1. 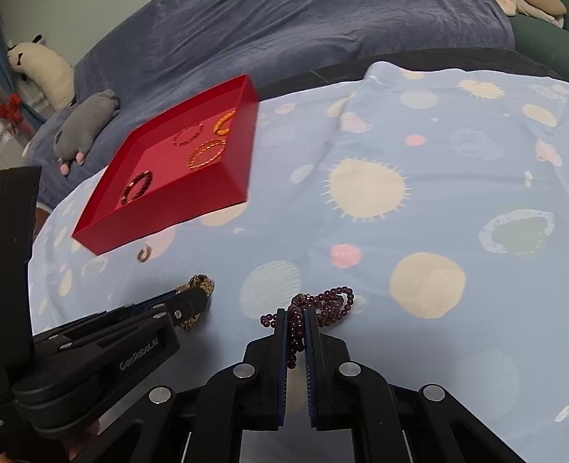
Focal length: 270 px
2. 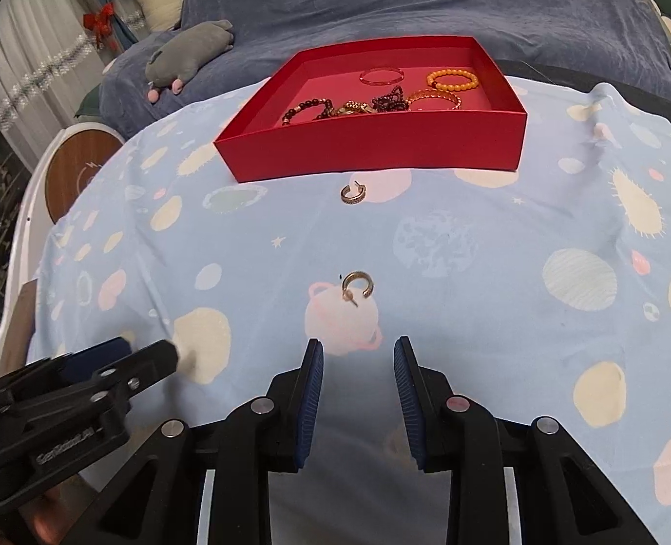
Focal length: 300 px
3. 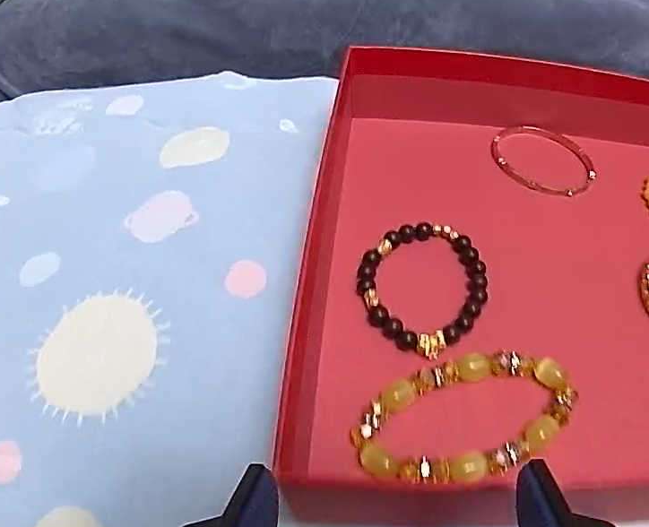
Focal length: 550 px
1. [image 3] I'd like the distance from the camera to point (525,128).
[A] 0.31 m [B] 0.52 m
A
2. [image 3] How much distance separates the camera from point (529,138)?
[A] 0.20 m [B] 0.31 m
B
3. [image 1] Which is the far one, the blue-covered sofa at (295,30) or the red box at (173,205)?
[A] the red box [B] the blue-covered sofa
B
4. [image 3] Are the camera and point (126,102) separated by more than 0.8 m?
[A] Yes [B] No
B
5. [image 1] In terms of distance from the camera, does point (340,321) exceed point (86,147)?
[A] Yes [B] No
B
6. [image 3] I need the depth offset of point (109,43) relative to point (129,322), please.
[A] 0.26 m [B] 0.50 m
B
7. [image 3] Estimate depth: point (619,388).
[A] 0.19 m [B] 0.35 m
A
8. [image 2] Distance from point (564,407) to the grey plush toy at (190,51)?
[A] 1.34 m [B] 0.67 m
A
